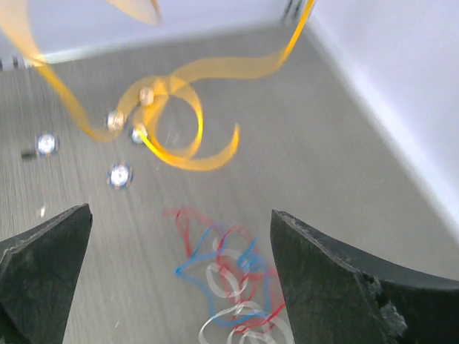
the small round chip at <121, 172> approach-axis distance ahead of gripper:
0.25m
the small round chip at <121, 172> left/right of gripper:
left
